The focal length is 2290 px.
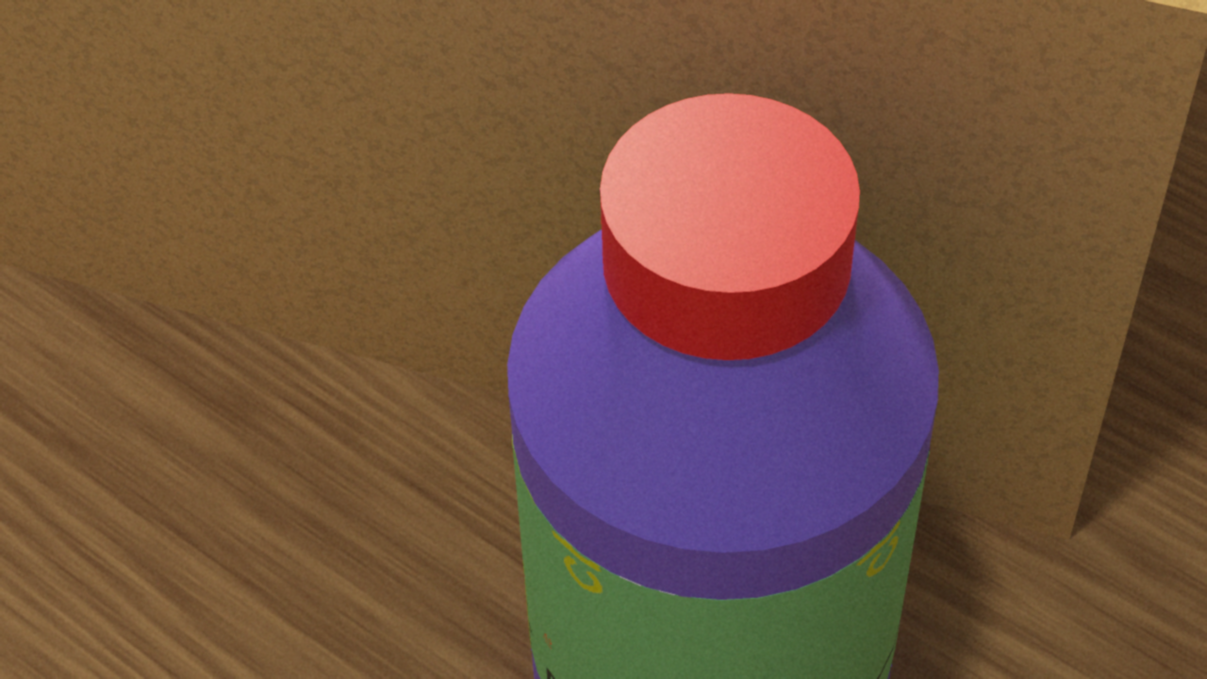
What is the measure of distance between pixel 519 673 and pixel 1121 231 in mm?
117

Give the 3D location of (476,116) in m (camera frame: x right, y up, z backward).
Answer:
(-0.018, 0.032, -0.333)

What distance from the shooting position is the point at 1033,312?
328 millimetres

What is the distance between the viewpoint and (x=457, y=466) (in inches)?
15.01

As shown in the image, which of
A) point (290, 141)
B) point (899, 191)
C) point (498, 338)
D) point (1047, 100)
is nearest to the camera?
point (1047, 100)

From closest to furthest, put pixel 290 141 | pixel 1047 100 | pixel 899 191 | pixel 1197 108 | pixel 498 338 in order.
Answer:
pixel 1047 100, pixel 899 191, pixel 290 141, pixel 498 338, pixel 1197 108

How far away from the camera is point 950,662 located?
0.36 m

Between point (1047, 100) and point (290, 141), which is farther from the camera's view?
point (290, 141)

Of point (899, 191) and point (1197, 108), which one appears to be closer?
point (899, 191)

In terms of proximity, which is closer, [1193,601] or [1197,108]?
[1193,601]

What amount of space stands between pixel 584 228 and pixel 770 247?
89 millimetres

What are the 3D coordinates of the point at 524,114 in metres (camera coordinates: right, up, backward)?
(-0.011, 0.032, -0.330)

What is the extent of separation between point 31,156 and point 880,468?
168 mm

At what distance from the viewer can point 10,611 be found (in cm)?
36.6

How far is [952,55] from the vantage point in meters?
0.29

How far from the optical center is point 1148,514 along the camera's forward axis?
373 millimetres

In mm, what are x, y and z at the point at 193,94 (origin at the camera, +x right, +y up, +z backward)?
(-63, 38, -351)

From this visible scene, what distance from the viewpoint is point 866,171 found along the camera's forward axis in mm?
316

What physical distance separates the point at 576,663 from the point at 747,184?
0.275ft

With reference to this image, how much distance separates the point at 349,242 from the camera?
36.9cm

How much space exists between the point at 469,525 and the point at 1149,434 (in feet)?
0.38

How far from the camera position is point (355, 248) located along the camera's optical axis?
370mm

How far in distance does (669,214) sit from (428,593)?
12.2 cm
